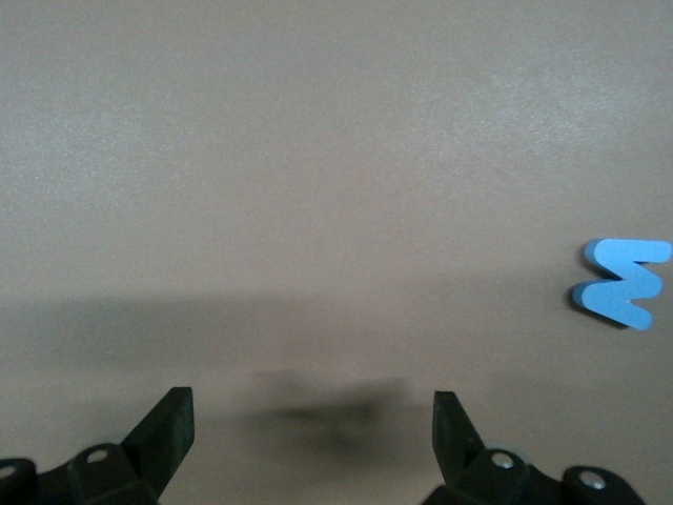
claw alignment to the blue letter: Right 122 mm / up 45 mm.
